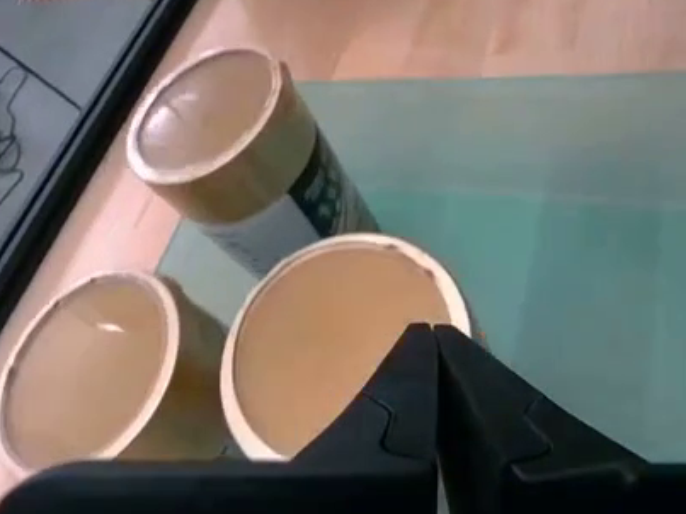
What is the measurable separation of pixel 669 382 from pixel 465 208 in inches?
4.46

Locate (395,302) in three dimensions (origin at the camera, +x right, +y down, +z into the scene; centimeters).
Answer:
(1.2, 1.0, 12.3)

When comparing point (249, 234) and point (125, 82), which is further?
point (125, 82)

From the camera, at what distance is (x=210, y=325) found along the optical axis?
0.506ft

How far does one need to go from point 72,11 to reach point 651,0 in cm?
278.9

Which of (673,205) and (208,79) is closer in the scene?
(208,79)

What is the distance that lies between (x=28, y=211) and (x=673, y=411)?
0.373 meters

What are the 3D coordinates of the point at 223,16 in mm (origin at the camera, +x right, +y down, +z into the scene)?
(-89, -181, 422)

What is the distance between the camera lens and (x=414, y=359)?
0.286 ft

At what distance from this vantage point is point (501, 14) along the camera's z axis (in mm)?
310

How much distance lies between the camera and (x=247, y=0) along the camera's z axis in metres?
0.419

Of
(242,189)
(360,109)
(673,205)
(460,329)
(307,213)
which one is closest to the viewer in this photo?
(460,329)

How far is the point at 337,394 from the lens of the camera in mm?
119

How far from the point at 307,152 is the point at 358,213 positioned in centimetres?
4.5

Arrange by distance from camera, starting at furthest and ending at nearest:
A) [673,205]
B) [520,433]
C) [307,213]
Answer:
1. [673,205]
2. [307,213]
3. [520,433]

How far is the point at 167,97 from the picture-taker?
19.2cm

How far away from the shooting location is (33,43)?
8.207ft

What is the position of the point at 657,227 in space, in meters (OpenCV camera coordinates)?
(0.129, -0.012, 0.216)

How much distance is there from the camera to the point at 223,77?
185mm

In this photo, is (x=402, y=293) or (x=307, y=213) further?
(x=307, y=213)

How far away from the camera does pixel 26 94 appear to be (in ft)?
7.521

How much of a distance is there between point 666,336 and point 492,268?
0.239 feet
